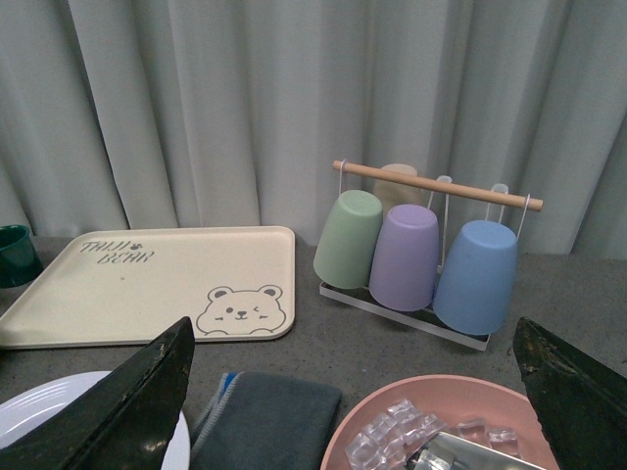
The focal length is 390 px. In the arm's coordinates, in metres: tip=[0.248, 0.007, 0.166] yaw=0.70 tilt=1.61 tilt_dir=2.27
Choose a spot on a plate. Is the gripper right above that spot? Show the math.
Plate: pixel (39, 401)
Where the gripper would land: below the image
Error right in the image ≈ -0.283 m
Error up in the image ≈ 0.181 m
Image right, in the arm's axes = (cos(yaw), sin(yaw)) = (cos(0.70), sin(0.70)) = (0.765, 0.644)
Image up, in the arm's axes = (-sin(yaw), cos(yaw)) = (-0.644, 0.765)
Move = error right × image right + error up × image up = -0.283 × (0.765, 0.644) + 0.181 × (-0.644, 0.765) = (-0.333, -0.044) m
Target = tip + move = (0.248, 0.007) + (-0.333, -0.044) = (-0.085, -0.037) m
Distance to move = √((-0.333)² + (-0.044)²) = 0.336 m
Lined up (within 0.02 m)? 0.336 ≥ 0.02, so no
